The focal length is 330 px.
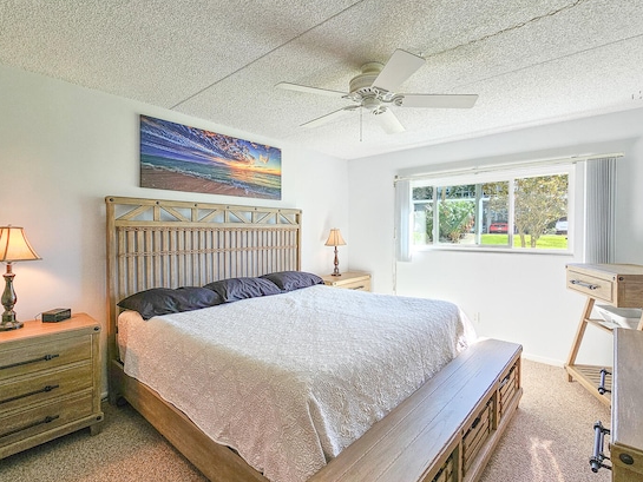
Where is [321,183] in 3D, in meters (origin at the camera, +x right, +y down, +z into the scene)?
(0.00, -0.81, 4.72)

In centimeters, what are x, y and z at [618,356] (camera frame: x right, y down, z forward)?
(122, 48, 130)

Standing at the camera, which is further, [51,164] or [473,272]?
[473,272]

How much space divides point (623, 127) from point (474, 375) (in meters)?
2.89

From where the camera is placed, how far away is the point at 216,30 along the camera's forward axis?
188 cm

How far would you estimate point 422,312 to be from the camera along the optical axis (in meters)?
2.42

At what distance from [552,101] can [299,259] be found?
3064 mm

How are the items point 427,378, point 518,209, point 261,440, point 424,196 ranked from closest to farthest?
point 261,440
point 427,378
point 518,209
point 424,196

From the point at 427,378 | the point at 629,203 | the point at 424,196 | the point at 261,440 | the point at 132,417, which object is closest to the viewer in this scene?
the point at 261,440

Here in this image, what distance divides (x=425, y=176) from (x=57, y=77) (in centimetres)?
378

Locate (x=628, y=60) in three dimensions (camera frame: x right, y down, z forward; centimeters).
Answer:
(204, -119, 221)

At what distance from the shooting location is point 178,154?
3184mm

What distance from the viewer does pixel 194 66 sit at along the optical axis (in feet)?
7.54

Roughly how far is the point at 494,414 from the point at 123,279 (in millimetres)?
2961

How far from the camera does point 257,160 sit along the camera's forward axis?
3854mm

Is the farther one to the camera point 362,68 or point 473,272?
point 473,272

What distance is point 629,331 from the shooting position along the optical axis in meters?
1.57

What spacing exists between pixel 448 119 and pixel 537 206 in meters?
1.47

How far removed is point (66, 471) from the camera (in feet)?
6.08

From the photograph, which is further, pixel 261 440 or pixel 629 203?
pixel 629 203

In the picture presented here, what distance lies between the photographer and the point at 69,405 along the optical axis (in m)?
2.08

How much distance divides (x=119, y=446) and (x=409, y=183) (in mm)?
4066

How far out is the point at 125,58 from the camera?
2.20 m
